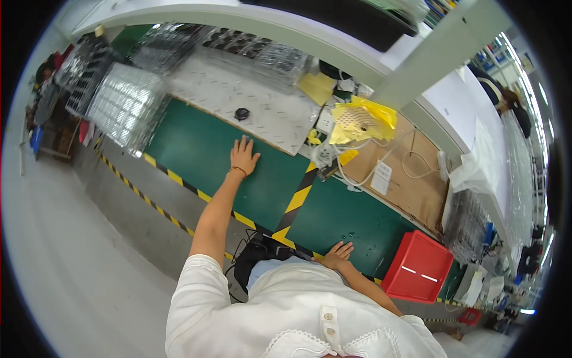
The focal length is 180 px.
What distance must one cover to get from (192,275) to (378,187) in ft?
2.183

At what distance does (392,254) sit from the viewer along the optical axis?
0.633 meters

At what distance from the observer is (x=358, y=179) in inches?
24.80

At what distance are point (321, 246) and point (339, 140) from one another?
42.0 centimetres

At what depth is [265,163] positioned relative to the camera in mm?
640

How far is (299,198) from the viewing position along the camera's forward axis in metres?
0.619

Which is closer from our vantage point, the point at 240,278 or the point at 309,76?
the point at 240,278

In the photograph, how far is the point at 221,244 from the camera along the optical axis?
33.5 centimetres

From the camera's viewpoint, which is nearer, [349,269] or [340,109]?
[340,109]

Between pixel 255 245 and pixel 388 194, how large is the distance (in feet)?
1.779

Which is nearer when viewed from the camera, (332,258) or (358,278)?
(358,278)

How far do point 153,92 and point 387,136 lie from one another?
75.4 centimetres

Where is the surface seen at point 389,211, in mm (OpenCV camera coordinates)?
(433, 111, 636)

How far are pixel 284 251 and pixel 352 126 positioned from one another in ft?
1.495

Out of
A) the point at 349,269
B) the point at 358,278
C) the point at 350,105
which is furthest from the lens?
the point at 349,269

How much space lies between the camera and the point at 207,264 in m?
0.246

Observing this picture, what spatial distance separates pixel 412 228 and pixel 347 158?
453mm

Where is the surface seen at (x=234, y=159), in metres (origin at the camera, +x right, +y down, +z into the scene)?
(-0.149, -0.078, 0.561)

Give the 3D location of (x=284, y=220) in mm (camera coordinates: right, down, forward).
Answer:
(11, 124, 616)

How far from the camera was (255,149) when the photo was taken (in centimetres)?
63.3

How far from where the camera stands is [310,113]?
2.102 ft

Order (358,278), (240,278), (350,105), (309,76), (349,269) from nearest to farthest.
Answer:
(350,105)
(358,278)
(349,269)
(240,278)
(309,76)

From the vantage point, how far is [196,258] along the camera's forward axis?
251 mm
